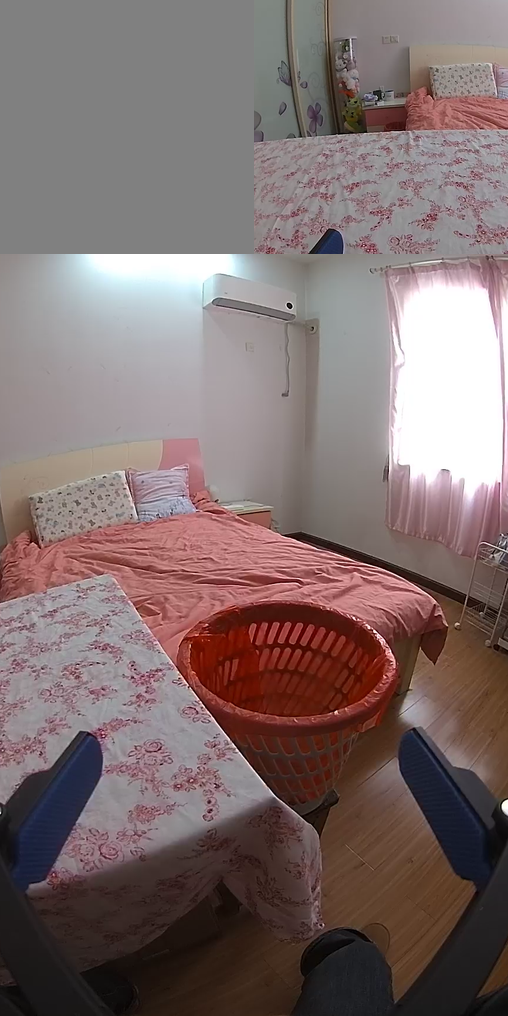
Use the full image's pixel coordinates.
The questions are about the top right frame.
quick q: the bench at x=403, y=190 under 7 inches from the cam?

no

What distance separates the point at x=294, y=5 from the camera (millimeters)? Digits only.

1645

